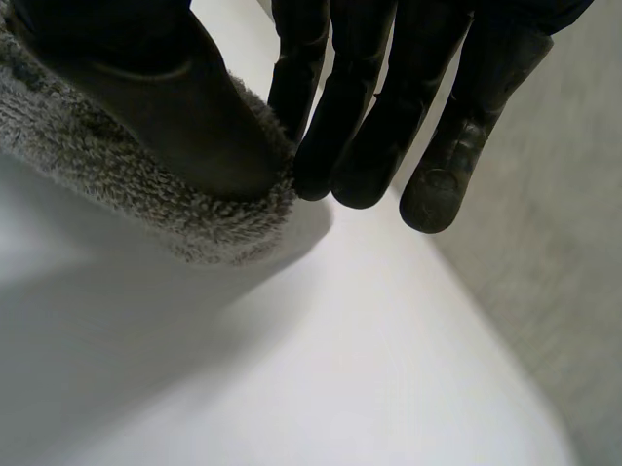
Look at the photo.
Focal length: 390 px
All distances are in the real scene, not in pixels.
The spot at pixel x=442, y=359 lies at a distance from the spot at pixel x=337, y=244 of about 19.3 cm.
For the spot at pixel x=442, y=359 versus the spot at pixel x=573, y=326, closer to the camera is the spot at pixel x=442, y=359.
As for the spot at pixel x=568, y=69 and the spot at pixel x=337, y=244, the farther away is the spot at pixel x=568, y=69.
